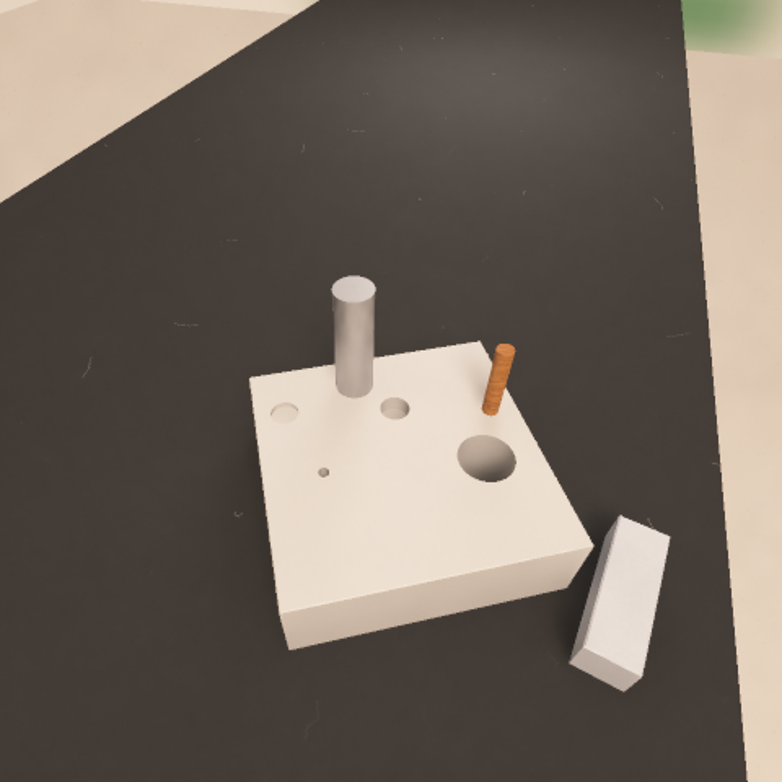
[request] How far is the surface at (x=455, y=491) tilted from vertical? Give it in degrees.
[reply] 90°
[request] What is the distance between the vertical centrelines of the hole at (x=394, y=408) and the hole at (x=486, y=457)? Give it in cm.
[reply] 5 cm
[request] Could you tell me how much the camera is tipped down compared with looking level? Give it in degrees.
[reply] 47°
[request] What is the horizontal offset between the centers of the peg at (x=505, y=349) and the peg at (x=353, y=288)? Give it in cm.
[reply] 7 cm
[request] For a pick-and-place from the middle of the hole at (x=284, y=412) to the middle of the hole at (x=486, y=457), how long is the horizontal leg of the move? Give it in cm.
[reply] 10 cm
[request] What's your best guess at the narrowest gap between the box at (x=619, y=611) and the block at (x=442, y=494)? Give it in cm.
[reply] 1 cm
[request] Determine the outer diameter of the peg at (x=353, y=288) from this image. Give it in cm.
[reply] 2 cm
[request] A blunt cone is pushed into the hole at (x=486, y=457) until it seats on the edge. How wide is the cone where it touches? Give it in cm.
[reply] 3 cm
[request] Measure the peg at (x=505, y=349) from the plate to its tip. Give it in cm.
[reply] 4 cm
